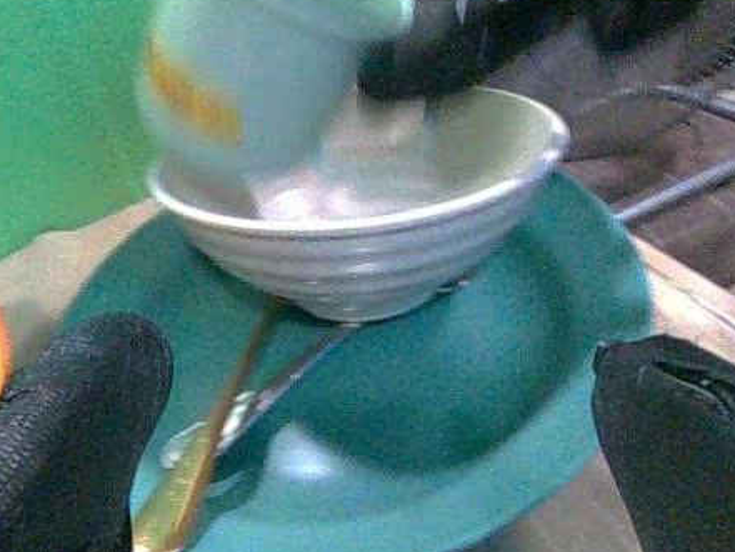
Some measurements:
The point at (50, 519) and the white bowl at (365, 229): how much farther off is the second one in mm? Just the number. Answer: 132
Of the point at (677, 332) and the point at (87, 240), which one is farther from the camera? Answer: point at (87, 240)
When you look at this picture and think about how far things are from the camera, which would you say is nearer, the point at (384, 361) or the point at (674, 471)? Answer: point at (674, 471)
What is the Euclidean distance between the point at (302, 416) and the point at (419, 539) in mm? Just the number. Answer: 77
